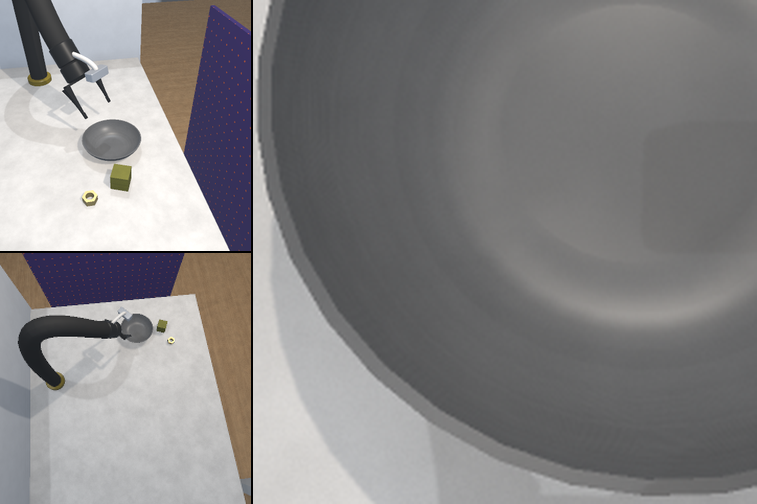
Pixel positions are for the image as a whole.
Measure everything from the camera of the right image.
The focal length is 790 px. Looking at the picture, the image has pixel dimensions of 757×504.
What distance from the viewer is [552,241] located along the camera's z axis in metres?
0.194

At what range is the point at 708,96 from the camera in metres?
0.199

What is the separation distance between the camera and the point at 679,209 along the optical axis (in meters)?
0.194

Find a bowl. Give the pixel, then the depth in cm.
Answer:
[660,112], 19.8 cm

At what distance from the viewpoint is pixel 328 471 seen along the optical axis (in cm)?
19.1

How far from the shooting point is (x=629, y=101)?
19.9cm

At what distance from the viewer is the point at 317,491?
191 millimetres

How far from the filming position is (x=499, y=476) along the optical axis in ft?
0.622
